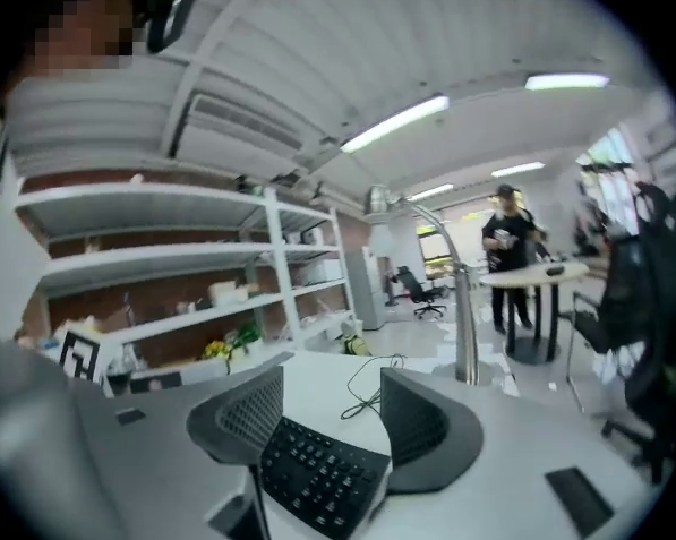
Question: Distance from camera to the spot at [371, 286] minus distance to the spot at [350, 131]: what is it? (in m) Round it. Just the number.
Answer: 1.0

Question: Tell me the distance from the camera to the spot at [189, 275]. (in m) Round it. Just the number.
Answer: 1.3

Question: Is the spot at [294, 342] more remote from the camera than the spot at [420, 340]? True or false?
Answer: false

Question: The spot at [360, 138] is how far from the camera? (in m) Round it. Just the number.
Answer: 1.7

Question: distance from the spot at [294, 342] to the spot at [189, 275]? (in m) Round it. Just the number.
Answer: 1.2

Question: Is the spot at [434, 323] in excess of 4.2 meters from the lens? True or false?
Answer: false

